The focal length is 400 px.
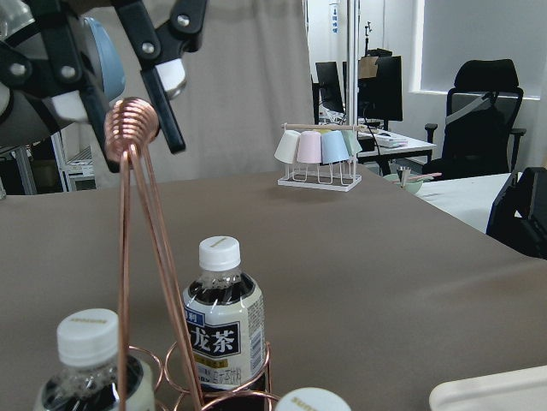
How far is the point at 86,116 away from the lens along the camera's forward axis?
0.17 metres

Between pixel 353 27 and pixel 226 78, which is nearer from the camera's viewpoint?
pixel 353 27

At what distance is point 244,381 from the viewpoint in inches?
12.42

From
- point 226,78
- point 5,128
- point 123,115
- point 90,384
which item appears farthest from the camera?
point 226,78

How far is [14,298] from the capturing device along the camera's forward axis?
2.166ft

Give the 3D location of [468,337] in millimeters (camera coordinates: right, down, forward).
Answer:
(248, 170, 504)

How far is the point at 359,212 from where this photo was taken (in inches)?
37.52

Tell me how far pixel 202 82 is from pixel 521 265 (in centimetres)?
153.0

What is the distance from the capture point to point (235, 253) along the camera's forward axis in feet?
0.99

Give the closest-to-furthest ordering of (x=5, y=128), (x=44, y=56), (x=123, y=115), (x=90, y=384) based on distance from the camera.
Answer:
(x=123, y=115) < (x=44, y=56) < (x=90, y=384) < (x=5, y=128)

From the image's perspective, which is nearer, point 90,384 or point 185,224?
point 90,384

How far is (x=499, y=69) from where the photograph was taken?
278.3cm

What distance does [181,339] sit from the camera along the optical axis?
0.21 meters

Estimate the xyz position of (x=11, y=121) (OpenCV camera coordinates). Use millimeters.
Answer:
(-259, -82, 388)

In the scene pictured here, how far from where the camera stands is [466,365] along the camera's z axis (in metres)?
0.46

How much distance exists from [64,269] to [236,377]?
57.7 centimetres

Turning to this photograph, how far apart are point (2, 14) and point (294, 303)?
0.49 metres

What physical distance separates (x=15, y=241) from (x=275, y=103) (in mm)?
1283

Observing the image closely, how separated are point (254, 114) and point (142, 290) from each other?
1.36m

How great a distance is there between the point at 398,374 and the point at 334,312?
140 millimetres

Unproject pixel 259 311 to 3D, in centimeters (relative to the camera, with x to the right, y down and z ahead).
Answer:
(-1.2, 8.5, 31.4)

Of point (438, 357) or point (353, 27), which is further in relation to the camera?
point (353, 27)

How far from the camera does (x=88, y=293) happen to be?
0.66 meters
